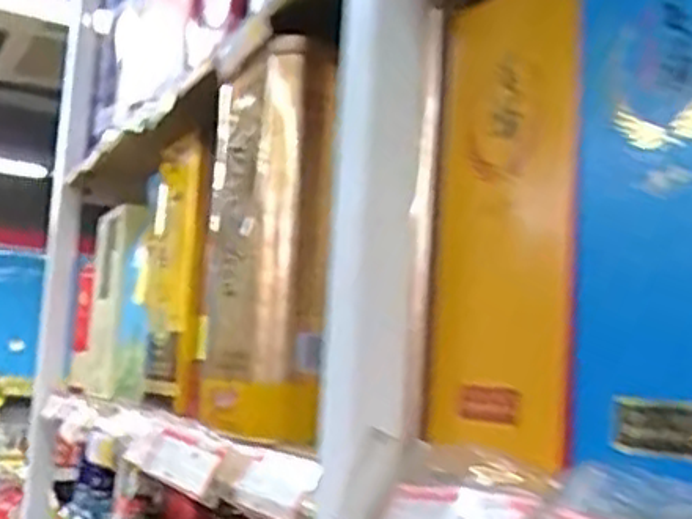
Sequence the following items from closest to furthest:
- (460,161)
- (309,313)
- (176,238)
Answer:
(460,161) → (309,313) → (176,238)

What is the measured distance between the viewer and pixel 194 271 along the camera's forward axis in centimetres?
82.9

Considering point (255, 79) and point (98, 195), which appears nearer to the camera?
point (255, 79)

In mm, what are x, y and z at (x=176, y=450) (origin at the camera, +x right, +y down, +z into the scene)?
(-115, 130, 634)

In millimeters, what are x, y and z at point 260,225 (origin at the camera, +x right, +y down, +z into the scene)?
(-56, -22, 602)

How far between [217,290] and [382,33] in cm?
26.8

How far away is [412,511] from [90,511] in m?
0.834

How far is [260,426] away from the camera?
0.583 meters

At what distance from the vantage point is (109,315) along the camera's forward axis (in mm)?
1094

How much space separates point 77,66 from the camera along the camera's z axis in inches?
51.56

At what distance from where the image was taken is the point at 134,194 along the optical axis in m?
1.126

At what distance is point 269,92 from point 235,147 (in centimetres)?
5.2

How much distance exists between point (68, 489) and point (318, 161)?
73.3 cm

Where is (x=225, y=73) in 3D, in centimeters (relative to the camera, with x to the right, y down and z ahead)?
(-8.8, -13.7, 68.2)

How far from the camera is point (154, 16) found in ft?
3.752

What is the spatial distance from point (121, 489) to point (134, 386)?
18.3 centimetres

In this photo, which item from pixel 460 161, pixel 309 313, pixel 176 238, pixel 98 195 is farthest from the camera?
pixel 98 195

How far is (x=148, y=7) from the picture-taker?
3.747 ft

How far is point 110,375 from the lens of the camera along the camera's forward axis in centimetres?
104.9

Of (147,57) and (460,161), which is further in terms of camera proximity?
(147,57)

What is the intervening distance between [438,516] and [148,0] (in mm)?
895

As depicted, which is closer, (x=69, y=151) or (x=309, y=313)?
(x=309, y=313)

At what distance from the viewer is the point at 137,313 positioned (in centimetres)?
100.4
